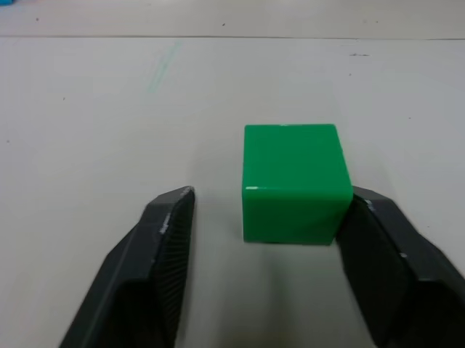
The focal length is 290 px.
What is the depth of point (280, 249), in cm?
9.6
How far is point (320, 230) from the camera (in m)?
0.089
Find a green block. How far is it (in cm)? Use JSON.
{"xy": [294, 182], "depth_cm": 7.9}
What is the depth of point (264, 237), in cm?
9.4
